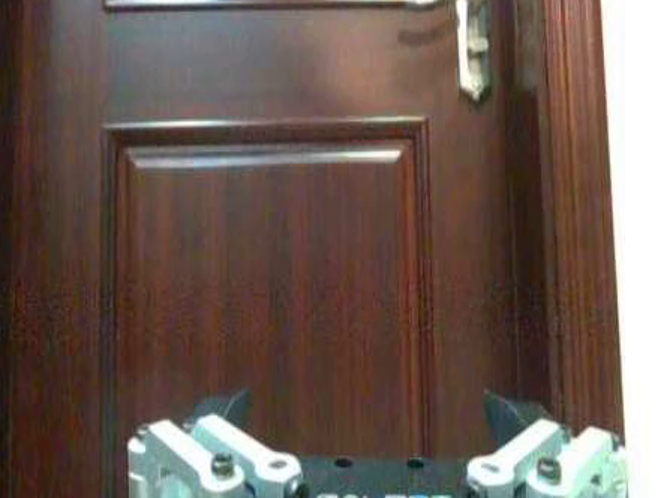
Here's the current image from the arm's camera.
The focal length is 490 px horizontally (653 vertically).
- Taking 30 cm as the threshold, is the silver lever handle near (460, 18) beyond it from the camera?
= Yes.
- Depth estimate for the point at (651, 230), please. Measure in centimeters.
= 59.1
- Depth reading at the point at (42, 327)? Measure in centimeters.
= 65.9
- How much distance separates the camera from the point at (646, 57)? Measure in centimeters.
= 60.4
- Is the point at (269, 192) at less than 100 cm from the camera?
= Yes.
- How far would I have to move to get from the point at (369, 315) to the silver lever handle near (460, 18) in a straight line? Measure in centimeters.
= 34.1
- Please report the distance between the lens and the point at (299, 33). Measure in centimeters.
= 69.6
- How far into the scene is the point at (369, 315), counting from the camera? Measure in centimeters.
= 67.8
